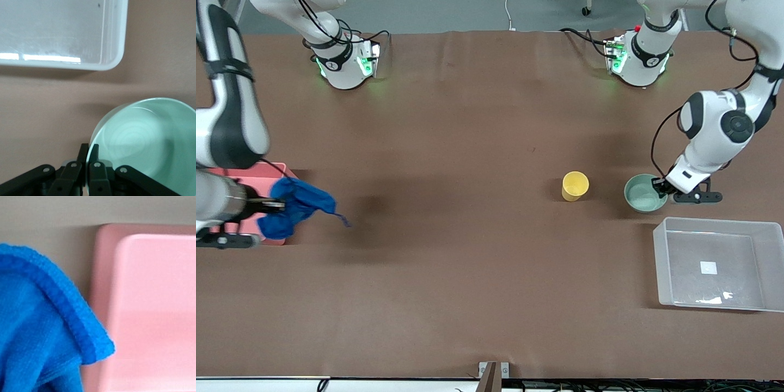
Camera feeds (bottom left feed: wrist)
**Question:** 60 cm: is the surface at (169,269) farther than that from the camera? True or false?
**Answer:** false

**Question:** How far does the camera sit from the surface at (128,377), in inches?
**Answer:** 18.5 in

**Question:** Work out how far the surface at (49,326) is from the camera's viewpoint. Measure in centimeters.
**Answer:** 15.2 cm

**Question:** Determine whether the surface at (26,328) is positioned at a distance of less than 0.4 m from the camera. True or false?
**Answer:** true

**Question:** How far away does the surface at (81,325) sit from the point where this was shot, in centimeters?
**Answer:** 15.4 cm

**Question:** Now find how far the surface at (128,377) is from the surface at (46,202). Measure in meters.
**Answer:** 0.244 m

